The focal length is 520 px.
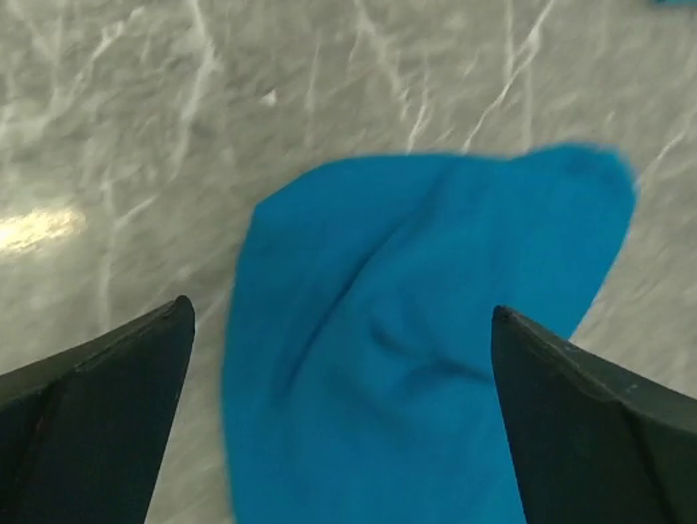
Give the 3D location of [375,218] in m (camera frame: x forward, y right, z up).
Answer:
(0.358, 0.019, 0.030)

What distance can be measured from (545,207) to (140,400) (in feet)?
1.234

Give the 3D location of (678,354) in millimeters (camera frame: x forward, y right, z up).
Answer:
(497, 321, -90)

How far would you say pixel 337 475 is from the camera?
34.4cm

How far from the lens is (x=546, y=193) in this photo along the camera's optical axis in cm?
42.2

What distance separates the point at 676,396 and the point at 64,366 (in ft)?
0.347

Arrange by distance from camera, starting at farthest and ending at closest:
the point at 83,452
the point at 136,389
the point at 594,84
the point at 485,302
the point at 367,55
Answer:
the point at 594,84
the point at 485,302
the point at 367,55
the point at 136,389
the point at 83,452

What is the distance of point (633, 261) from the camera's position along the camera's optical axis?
46.8 cm

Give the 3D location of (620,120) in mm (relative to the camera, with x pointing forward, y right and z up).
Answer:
(459, 244, 127)

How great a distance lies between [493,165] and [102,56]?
0.275 metres

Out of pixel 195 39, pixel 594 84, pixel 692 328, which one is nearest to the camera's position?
pixel 195 39

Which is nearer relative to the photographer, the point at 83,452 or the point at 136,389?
the point at 83,452

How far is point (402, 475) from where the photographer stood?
0.357 m

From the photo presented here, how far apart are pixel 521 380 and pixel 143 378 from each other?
86mm

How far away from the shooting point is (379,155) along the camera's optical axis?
0.359 m

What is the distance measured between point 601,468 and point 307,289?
10.13 inches

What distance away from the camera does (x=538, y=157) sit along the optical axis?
0.418 meters

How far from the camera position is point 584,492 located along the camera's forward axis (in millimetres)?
87

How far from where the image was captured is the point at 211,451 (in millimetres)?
318

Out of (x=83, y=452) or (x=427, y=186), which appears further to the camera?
(x=427, y=186)

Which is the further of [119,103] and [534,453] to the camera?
[119,103]

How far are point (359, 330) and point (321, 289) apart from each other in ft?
0.119

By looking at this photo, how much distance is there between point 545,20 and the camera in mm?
421
